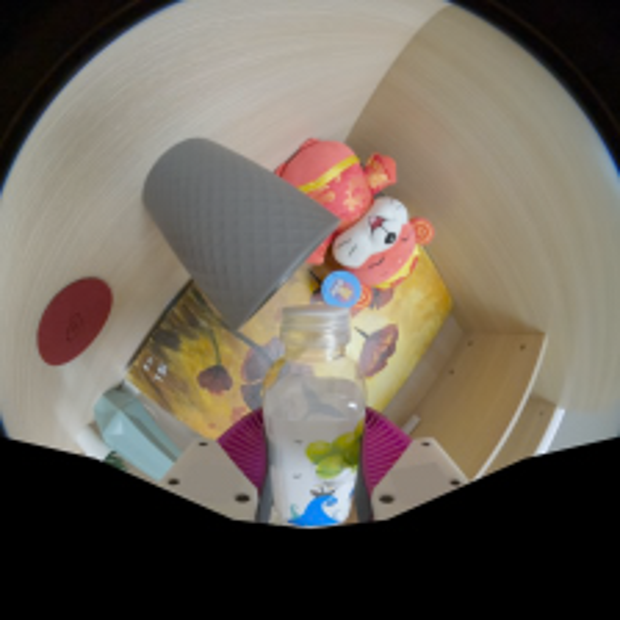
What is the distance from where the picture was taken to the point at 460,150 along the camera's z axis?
0.682ft

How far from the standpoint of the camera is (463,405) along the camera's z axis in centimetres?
37.7

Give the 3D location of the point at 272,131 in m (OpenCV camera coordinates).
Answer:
(-0.034, -0.157, 0.169)

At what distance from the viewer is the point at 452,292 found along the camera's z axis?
0.456 m

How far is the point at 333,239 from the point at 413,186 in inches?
7.00

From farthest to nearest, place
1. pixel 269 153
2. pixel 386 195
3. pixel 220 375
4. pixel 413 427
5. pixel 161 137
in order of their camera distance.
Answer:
pixel 413 427 > pixel 386 195 > pixel 220 375 > pixel 269 153 > pixel 161 137

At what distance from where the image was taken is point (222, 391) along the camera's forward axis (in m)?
0.314

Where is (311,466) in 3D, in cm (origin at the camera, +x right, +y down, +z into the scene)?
(0.0, 8.0, 10.4)

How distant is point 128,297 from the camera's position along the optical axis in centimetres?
17.7

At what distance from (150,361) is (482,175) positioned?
508mm

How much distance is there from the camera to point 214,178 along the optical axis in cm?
9.7

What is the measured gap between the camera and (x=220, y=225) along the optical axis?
0.317 feet

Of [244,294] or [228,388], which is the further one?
[228,388]

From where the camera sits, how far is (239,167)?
103 mm

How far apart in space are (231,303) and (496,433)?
0.428m

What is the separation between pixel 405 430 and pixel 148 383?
48.8cm

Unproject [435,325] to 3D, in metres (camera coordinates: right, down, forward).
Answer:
(0.263, 0.034, 0.461)

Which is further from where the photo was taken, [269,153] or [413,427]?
[413,427]

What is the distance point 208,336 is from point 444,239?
407 mm

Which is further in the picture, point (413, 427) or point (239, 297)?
point (413, 427)

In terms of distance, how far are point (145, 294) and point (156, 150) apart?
0.539 ft

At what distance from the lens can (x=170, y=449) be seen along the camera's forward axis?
0.266 m

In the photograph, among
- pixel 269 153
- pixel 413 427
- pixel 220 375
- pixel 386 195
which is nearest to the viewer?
pixel 269 153
